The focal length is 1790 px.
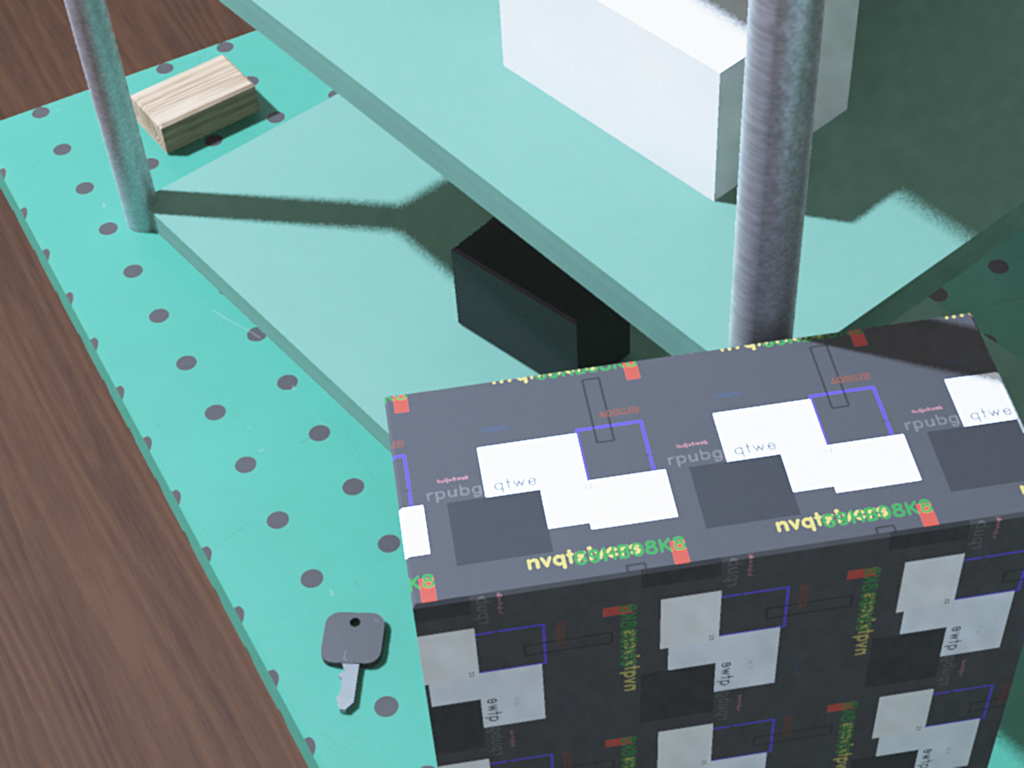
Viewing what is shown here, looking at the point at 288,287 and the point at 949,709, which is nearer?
the point at 949,709

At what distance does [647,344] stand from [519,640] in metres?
0.334

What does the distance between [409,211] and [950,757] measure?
391mm

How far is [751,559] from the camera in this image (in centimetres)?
38.8

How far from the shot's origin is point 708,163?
50.0 centimetres

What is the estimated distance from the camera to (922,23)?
0.559 meters

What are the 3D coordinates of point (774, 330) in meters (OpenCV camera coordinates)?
(0.064, -0.013, 0.433)

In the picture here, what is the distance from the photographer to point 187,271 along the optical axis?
0.779 meters

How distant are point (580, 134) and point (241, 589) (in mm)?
233

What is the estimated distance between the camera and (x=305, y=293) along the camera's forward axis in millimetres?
748

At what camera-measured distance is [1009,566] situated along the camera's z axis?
40.5 centimetres

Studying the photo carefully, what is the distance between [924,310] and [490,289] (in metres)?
0.178

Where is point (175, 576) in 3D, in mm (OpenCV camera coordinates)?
(-337, 193, 1791)

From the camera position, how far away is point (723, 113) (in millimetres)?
487

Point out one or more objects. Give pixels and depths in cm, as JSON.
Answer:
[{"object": "key", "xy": [352, 649], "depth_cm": 63.8}]

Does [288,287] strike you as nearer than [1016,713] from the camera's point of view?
No

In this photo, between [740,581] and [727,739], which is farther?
[727,739]

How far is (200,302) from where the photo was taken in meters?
0.765
